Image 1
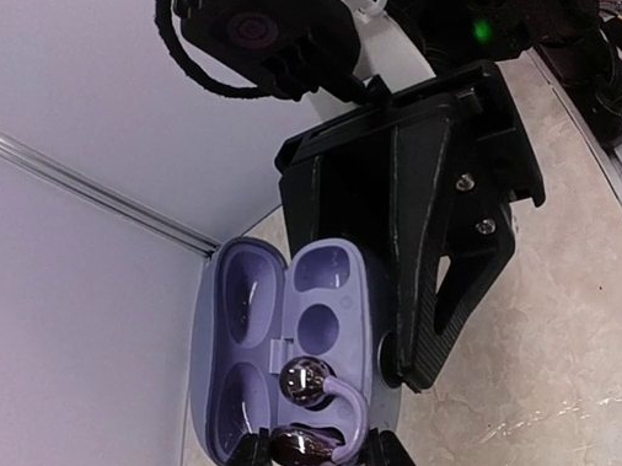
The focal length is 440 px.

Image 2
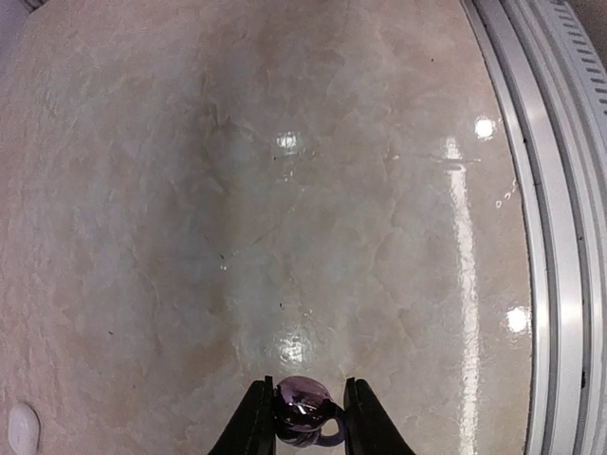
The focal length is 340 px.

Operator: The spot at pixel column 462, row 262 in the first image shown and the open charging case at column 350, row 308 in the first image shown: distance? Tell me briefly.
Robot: Estimated: 6 centimeters.
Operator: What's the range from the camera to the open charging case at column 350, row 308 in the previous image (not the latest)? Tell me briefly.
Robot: 11 centimeters from the camera.
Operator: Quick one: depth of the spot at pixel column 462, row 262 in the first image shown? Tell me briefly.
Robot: Depth: 15 centimeters.
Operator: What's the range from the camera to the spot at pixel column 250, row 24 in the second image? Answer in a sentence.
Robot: It's 26 centimeters away.
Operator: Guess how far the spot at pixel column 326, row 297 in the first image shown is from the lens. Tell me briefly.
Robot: Close to 11 centimeters.
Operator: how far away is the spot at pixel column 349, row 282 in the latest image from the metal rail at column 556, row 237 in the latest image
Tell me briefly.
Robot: About 14 centimeters apart.
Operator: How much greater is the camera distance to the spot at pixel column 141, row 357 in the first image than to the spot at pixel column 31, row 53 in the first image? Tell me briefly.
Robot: Close to 17 centimeters.
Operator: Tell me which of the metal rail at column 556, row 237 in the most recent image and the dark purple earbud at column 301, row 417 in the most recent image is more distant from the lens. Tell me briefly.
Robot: Farther: the metal rail
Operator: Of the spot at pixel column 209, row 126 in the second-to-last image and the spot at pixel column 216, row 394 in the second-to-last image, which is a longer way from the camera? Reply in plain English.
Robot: The spot at pixel column 209, row 126 in the second-to-last image, by depth.
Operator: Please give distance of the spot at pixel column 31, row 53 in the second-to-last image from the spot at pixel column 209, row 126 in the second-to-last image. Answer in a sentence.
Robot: It's about 33 centimeters.
